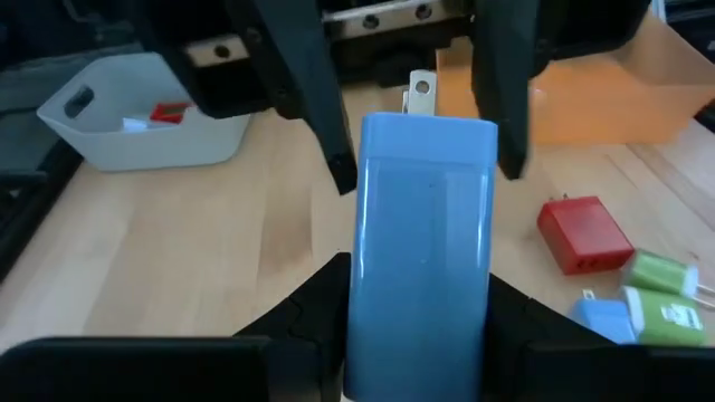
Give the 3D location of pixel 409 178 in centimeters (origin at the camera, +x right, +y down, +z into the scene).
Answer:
(0.9, -0.5, 6.9)

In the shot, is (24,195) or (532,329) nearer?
(532,329)

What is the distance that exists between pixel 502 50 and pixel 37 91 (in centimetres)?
352.0

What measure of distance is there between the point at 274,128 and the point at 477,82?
1.217 ft

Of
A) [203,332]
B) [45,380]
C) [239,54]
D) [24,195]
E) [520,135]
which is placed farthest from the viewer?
[24,195]

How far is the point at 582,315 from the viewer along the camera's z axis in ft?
0.70

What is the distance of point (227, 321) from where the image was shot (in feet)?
0.92

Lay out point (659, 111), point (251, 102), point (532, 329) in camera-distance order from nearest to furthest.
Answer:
1. point (532, 329)
2. point (251, 102)
3. point (659, 111)

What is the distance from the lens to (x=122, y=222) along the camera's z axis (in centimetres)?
36.8

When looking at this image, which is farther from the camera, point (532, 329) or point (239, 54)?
point (239, 54)

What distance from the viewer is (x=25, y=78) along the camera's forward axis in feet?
9.06

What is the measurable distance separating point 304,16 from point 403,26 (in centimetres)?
4.4

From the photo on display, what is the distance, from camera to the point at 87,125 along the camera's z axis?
0.43 meters

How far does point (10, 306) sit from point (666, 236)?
55.9 cm

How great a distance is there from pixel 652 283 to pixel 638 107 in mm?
190

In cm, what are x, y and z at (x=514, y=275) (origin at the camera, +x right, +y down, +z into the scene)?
(12.1, 5.6, 28.4)

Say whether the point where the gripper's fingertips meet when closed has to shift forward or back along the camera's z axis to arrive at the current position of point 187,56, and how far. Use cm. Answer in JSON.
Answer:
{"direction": "forward", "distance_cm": 3.3}

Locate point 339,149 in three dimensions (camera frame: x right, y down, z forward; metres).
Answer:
(-0.006, -0.015, 0.095)

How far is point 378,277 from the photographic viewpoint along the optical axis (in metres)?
0.07

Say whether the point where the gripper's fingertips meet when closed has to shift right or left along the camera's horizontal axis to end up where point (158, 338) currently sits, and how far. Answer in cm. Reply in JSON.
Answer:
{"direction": "left", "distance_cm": 3.1}

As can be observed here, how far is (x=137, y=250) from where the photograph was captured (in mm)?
341

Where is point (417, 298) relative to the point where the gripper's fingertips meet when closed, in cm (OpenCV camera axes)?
(0.0, -0.1, -4.2)

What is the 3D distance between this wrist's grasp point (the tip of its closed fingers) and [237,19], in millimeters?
97

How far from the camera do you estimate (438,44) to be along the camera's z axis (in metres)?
0.15

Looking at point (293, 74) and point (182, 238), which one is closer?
point (293, 74)

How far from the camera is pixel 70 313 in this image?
0.987ft

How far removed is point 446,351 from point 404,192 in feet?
0.10
